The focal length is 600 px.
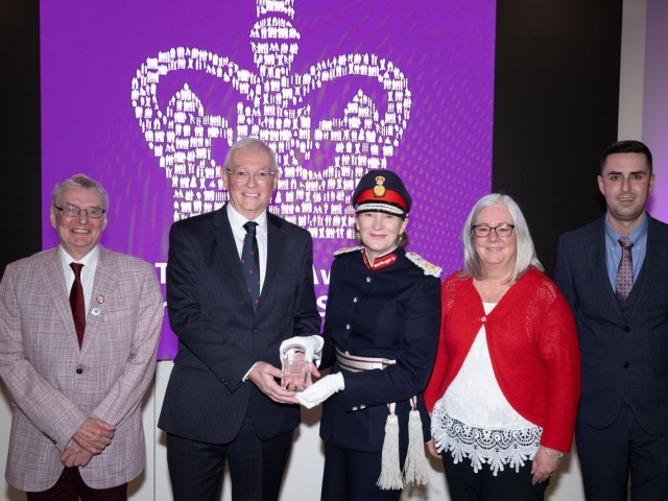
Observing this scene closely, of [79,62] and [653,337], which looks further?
[79,62]

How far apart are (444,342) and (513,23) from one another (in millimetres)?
2190

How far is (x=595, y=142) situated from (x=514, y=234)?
1663 millimetres

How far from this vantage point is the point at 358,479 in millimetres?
2223

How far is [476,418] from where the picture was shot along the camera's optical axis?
2.25 metres

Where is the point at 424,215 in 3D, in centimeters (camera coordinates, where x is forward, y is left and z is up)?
(364, -55, 21)

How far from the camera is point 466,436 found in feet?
7.43

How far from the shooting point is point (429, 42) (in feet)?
11.7

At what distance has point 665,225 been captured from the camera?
2.63 metres

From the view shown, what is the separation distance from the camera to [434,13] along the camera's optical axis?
3574 millimetres

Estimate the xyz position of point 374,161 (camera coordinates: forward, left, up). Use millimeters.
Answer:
(3602, -241, 535)

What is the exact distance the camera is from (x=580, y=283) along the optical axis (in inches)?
103

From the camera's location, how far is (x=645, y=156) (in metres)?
2.64

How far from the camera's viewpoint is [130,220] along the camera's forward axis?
3.50 metres

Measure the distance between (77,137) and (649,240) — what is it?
3001 mm

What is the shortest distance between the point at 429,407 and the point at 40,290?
1.63m

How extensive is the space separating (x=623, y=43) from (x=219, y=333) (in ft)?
10.3

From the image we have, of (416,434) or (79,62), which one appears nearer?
(416,434)

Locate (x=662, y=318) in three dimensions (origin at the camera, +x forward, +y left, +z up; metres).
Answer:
(2.52, -1.39, -0.29)

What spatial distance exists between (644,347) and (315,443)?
82.0 inches

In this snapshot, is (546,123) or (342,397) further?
(546,123)
